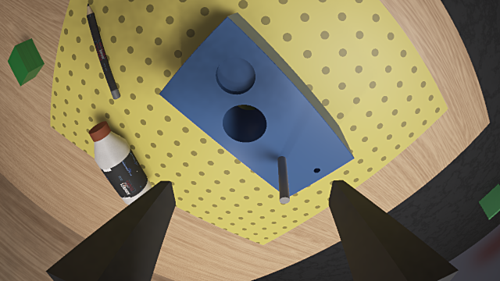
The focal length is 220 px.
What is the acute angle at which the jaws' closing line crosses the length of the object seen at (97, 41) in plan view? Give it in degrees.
around 83°
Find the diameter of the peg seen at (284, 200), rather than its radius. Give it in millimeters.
around 8 millimetres
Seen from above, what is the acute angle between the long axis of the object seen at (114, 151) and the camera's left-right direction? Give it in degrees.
around 79°
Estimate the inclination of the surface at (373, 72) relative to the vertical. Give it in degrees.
around 90°
